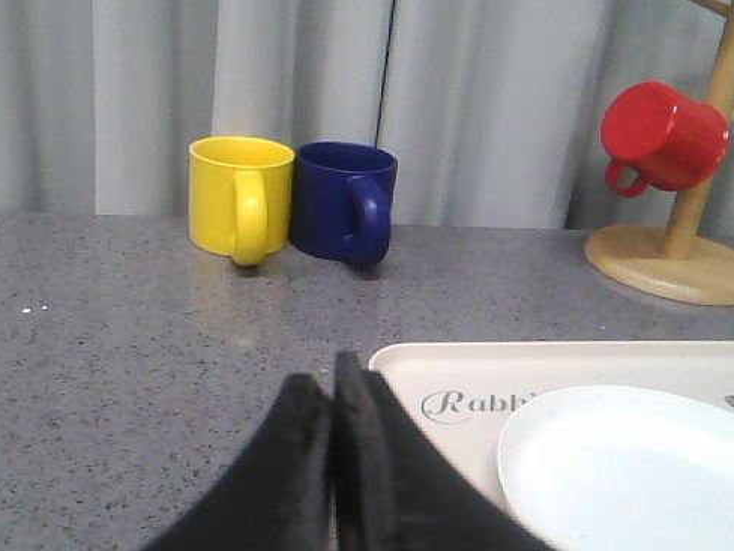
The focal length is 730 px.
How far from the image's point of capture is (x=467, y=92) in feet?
2.24

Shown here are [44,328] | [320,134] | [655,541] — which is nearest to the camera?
[655,541]

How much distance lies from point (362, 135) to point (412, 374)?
0.921 feet

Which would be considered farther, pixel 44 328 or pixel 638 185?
pixel 638 185

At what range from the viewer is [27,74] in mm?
618

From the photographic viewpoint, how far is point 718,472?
0.42 m

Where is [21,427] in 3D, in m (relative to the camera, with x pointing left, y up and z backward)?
(0.182, -0.080, -0.385)

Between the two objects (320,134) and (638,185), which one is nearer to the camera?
(638,185)

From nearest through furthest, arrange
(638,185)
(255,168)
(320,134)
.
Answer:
(255,168) < (638,185) < (320,134)

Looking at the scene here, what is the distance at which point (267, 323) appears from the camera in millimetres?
513

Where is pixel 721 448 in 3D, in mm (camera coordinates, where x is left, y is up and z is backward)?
(-197, -96, -428)

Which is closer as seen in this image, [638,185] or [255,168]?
[255,168]

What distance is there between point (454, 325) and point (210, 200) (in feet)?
0.72

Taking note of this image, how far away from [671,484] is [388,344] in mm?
189

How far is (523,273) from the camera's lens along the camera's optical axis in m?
0.64

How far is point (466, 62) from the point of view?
2.191 ft

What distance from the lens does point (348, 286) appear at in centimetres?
58.2

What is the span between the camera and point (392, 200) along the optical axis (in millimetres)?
638

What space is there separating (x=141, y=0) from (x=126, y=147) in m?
0.12

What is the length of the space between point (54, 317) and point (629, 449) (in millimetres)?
369

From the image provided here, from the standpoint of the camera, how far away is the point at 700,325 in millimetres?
590

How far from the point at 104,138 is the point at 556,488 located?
46.4 cm

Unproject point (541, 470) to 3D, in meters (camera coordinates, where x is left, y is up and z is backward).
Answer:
(-0.092, -0.103, -0.400)
